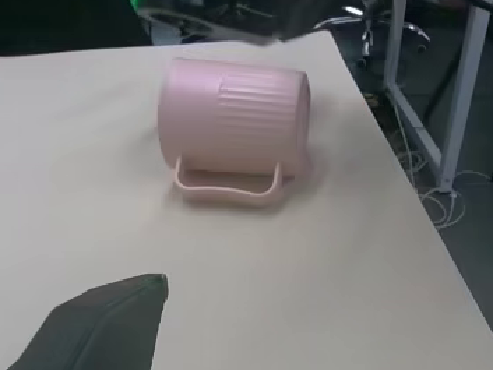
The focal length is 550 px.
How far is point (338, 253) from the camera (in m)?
0.367
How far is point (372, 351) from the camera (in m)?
0.306
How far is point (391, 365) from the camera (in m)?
0.299
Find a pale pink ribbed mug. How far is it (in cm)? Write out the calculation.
Position in the image: (231, 117)
Edges: (229, 200), (239, 65)
Span in pixels = √((239 − 229)² + (200 − 65)²) = 135 px
Actual span ≈ 9.6 cm
Distance = focal length × actual span ÷ span in pixels = 550 × 9.6 ÷ 135 = 39.1 cm
